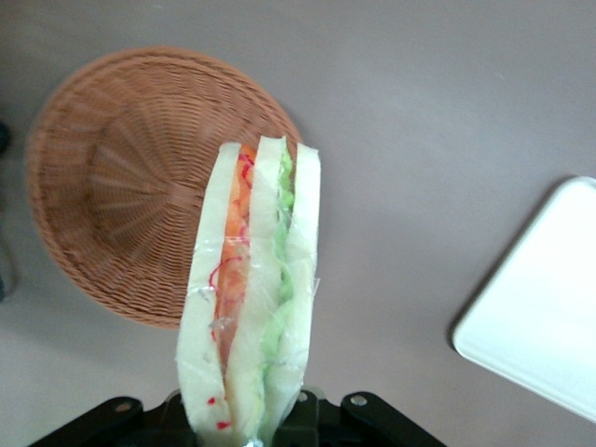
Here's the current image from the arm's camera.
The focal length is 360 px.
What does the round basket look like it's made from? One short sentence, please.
It looks like it's woven from wicker or a similar material.
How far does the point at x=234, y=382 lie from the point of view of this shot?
94 millimeters
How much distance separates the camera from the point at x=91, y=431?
93 millimeters
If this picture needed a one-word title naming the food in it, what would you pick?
Sandwich
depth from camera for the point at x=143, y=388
498 millimeters
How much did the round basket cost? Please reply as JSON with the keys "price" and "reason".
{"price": null, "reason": "The photo doesn't show what the basket cost."}
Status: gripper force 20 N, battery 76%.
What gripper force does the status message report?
20 N
